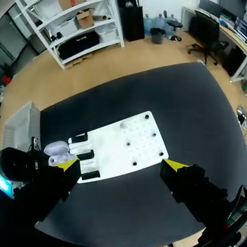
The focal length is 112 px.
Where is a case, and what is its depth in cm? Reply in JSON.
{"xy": [57, 152], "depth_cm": 15.1}
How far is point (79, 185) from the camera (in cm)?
30.2
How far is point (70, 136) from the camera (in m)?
0.365
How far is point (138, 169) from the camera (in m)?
0.295
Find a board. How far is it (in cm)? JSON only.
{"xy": [136, 139], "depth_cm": 32.6}
